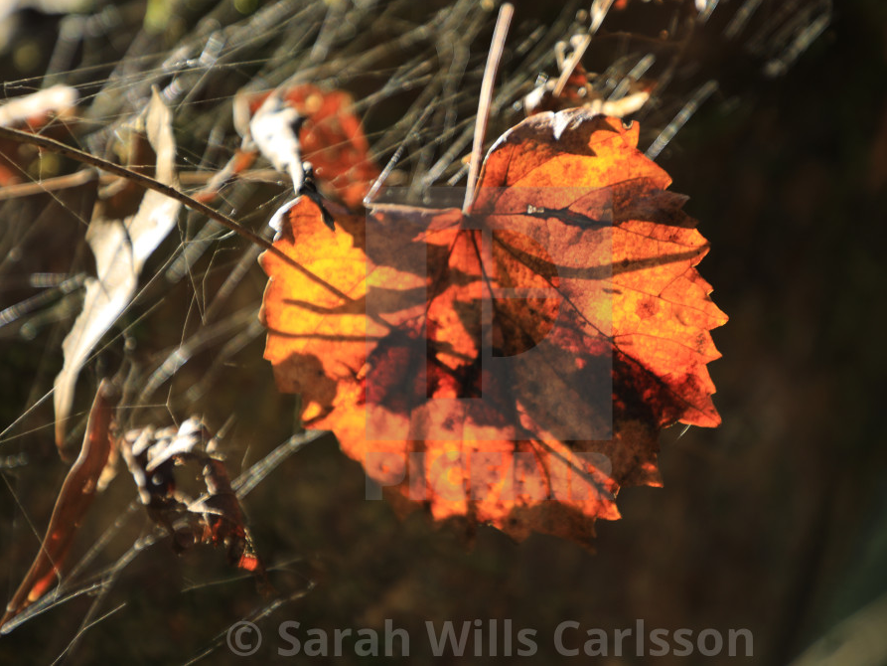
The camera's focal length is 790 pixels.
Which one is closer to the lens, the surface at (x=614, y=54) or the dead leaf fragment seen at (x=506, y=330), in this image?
the dead leaf fragment seen at (x=506, y=330)
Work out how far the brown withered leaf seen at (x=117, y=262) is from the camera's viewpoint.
5.4 inches
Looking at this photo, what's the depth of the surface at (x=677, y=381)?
4.9 inches
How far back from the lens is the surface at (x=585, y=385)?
5.0 inches
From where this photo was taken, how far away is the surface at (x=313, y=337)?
4.8 inches
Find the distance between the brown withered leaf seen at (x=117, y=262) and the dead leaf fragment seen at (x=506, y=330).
2.7 inches
